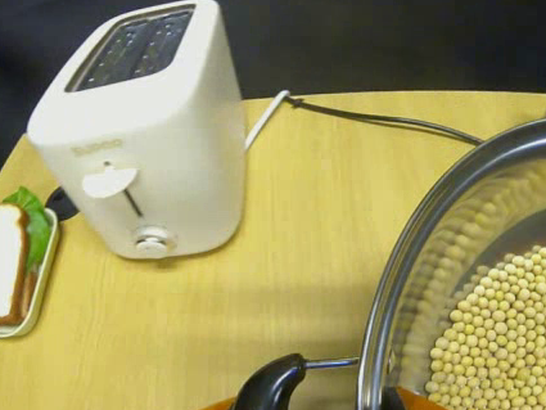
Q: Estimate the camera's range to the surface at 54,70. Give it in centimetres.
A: 47.6 cm
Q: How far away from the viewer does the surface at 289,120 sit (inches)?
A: 17.5 in
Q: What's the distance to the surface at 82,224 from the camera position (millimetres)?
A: 366 mm
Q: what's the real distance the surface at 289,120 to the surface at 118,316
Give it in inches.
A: 11.3 in
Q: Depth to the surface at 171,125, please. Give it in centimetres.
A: 23.2 cm
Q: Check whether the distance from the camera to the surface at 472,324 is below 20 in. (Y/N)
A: Y
